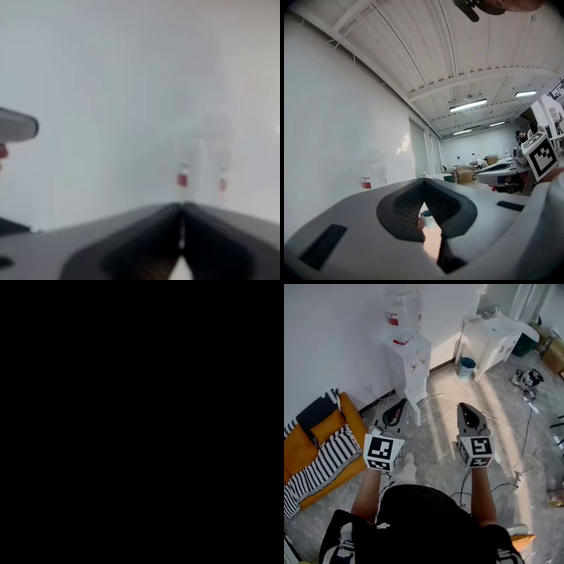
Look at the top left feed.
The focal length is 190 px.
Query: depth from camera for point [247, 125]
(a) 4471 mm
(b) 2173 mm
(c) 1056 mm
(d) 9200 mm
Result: c
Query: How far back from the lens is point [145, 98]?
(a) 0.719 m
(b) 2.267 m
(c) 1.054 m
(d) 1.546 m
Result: c
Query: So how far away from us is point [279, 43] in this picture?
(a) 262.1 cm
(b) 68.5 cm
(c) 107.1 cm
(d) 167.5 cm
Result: c
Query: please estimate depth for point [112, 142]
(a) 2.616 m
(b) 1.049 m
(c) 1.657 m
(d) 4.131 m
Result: b
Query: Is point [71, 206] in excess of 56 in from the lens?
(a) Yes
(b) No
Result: b
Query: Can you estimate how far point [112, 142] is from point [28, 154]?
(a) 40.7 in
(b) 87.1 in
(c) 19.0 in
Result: c
